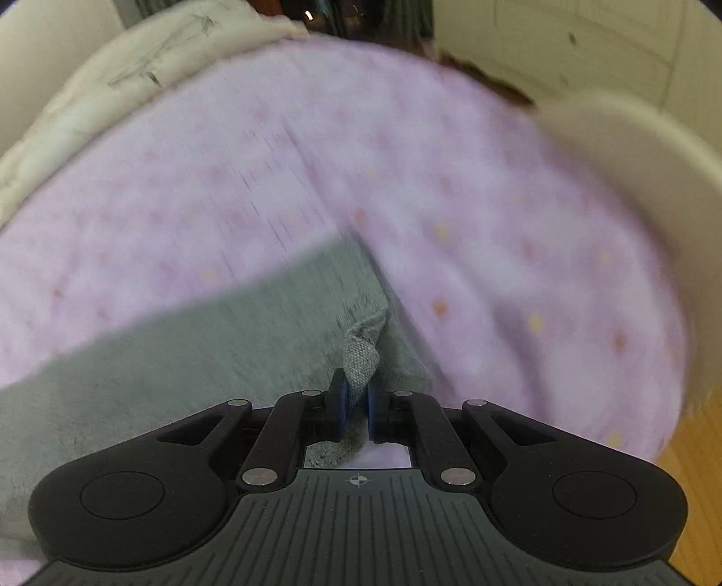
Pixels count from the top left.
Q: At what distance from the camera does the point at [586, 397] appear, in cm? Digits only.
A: 14.8
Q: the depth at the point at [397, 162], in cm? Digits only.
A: 25.6
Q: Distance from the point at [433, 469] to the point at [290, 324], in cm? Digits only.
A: 14.1
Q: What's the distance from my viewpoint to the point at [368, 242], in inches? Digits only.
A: 8.6
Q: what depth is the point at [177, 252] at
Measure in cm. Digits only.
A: 26.3
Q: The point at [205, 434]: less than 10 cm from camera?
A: yes
